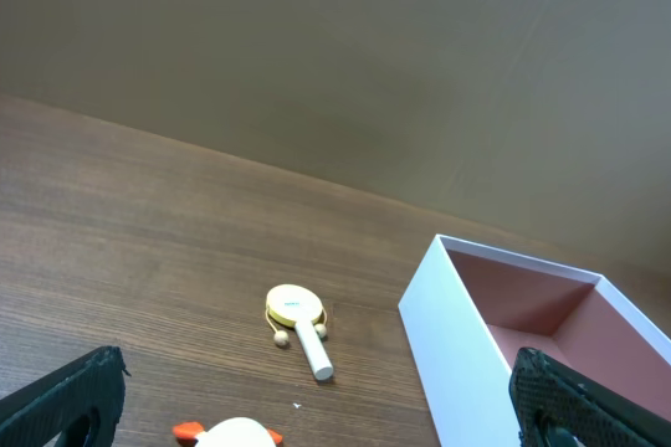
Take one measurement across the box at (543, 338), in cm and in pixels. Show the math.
Real size ≈ 21.7 cm
Edge pixels: (408, 342), (664, 336)
Size in pixels = √((664 − 408)² + (342 − 336)²) = 256 px
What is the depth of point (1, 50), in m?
0.515
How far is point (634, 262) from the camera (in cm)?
70.8
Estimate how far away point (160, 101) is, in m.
0.552
